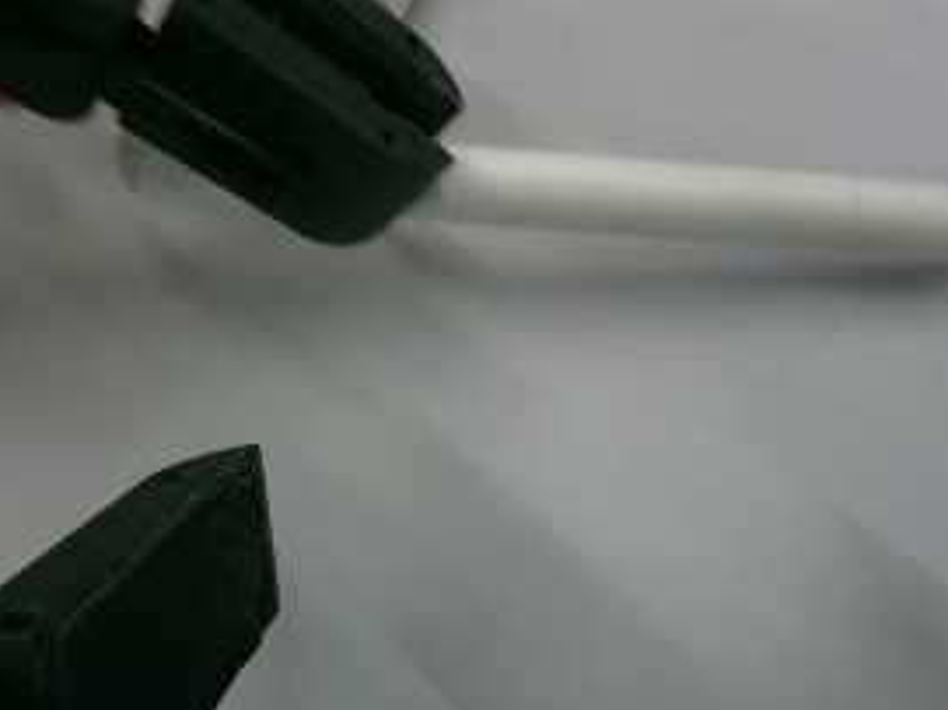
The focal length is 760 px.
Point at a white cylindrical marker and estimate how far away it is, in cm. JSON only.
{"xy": [841, 215], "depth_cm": 12.4}
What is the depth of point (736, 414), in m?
0.13
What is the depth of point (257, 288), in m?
0.14
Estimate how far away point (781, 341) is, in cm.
13.4
